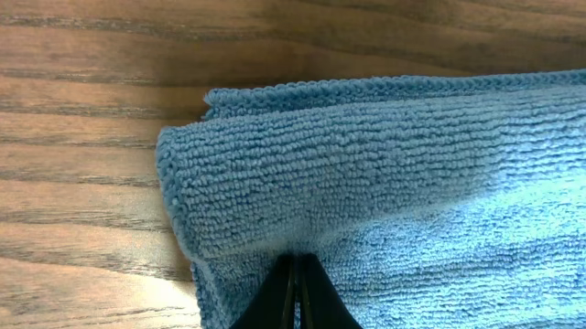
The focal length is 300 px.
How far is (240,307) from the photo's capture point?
0.092m

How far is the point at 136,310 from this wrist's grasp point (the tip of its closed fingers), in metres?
0.053

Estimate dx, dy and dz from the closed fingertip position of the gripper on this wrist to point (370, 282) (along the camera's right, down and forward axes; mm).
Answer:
(26, 5, 2)

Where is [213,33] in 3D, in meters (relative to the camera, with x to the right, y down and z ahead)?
(-0.022, -0.035, 0.078)

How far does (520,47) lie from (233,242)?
0.103 metres

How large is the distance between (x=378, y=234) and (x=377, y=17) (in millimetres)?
64

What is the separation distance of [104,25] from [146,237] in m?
0.060

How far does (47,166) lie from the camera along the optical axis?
0.268 ft

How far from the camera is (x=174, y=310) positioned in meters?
0.098

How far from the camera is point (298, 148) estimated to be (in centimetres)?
7.5

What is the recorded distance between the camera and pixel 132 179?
8.5 centimetres

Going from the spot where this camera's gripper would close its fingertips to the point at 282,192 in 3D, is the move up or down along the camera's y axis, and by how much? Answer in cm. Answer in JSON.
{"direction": "up", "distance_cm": 2.7}

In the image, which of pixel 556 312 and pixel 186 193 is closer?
pixel 186 193

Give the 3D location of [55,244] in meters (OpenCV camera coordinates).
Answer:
(-0.072, 0.024, 0.088)

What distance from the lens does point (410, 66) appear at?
0.285ft

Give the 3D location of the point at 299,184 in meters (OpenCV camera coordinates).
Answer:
(0.001, 0.005, 0.077)

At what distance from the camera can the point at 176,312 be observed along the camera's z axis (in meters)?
0.098

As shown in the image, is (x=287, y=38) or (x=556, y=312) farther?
(x=556, y=312)

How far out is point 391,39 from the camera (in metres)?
0.084

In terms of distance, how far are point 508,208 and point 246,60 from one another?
0.094 meters

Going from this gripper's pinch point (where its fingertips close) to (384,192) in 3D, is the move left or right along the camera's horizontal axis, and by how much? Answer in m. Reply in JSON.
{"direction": "right", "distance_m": 0.025}

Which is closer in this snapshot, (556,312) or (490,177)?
(490,177)

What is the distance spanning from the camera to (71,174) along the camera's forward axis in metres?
0.083

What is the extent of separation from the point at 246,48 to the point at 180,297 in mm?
81

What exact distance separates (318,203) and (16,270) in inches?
3.64
